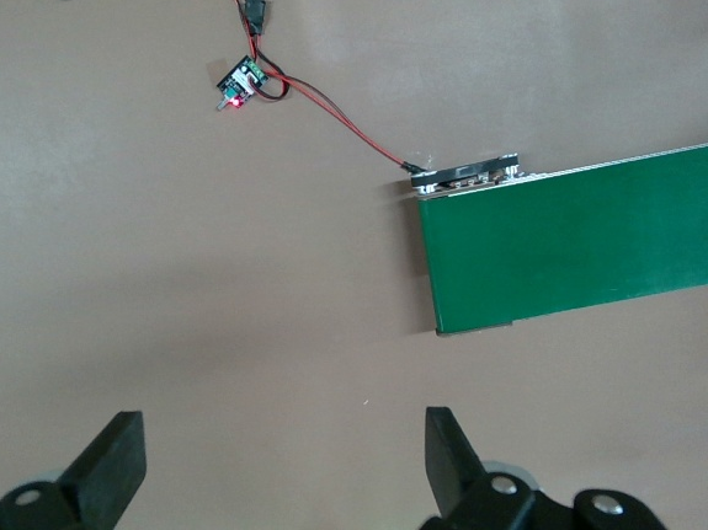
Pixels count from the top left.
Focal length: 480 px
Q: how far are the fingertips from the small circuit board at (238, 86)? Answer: approximately 44.5 cm
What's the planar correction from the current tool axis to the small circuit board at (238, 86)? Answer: 8.0 cm to the left and 20.1 cm up
